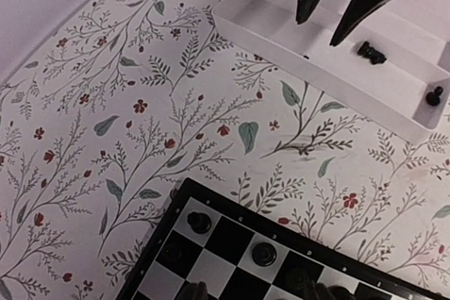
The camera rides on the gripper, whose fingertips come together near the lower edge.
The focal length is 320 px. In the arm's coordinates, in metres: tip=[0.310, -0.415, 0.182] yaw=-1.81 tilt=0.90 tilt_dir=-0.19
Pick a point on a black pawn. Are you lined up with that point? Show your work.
Black pawn: at (262, 252)
Going straight down, the gripper lands at: (269, 287)
Gap right in the picture ≈ -0.005 m
Gap up in the picture ≈ 0.029 m
Picture right, in the arm's axes = (cos(yaw), sin(yaw)) = (cos(-1.81), sin(-1.81)) = (-0.237, -0.972)
Picture up, in the arm's axes = (-sin(yaw), cos(yaw)) = (0.972, -0.237)
Move = gap right × picture right + gap up × picture up = -0.005 × (-0.237, -0.972) + 0.029 × (0.972, -0.237) = (0.029, -0.002) m
Target = tip + move = (0.310, -0.415) + (0.029, -0.002) = (0.339, -0.417) m
Distance to move = √(0.029² + (-0.002)²) = 0.029 m
Lined up (within 0.02 m)? 0.029 ≥ 0.02, so no
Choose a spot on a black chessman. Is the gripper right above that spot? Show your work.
Black chessman: at (367, 51)
Going straight down, the gripper lands at: (269, 287)
Gap right in the picture ≈ 0.112 m
Gap up in the picture ≈ 0.232 m
Picture right, in the arm's axes = (cos(yaw), sin(yaw)) = (cos(-1.81), sin(-1.81)) = (-0.237, -0.972)
Picture up, in the arm's axes = (-sin(yaw), cos(yaw)) = (0.972, -0.237)
Move = gap right × picture right + gap up × picture up = 0.112 × (-0.237, -0.972) + 0.232 × (0.972, -0.237) = (0.199, -0.164) m
Target = tip + move = (0.310, -0.415) + (0.199, -0.164) = (0.509, -0.579) m
Distance to move = √(0.199² + (-0.164)²) = 0.258 m
Lined up (within 0.02 m)? 0.258 ≥ 0.02, so no
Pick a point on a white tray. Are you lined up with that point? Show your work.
White tray: at (422, 30)
Going straight down, the gripper lands at: (269, 287)
Gap right in the picture ≈ 0.196 m
Gap up in the picture ≈ 0.273 m
Picture right, in the arm's axes = (cos(yaw), sin(yaw)) = (cos(-1.81), sin(-1.81)) = (-0.237, -0.972)
Picture up, in the arm's axes = (-sin(yaw), cos(yaw)) = (0.972, -0.237)
Move = gap right × picture right + gap up × picture up = 0.196 × (-0.237, -0.972) + 0.273 × (0.972, -0.237) = (0.219, -0.255) m
Target = tip + move = (0.310, -0.415) + (0.219, -0.255) = (0.529, -0.670) m
Distance to move = √(0.219² + (-0.255)²) = 0.336 m
Lined up (within 0.02 m)? 0.336 ≥ 0.02, so no
